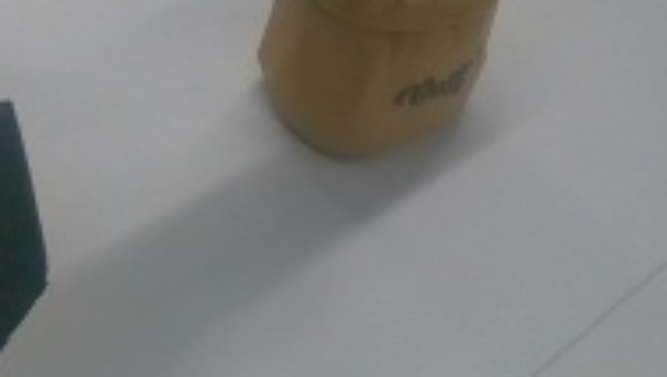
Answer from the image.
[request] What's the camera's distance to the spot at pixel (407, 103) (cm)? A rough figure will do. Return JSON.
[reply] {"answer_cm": 27}
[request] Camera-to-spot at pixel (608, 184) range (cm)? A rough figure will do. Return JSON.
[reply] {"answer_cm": 30}
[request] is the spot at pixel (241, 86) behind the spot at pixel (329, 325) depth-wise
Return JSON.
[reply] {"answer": true}
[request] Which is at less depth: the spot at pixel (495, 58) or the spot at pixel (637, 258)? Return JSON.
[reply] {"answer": "spot at pixel (637, 258)"}
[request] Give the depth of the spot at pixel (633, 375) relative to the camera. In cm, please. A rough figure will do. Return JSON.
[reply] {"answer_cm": 24}
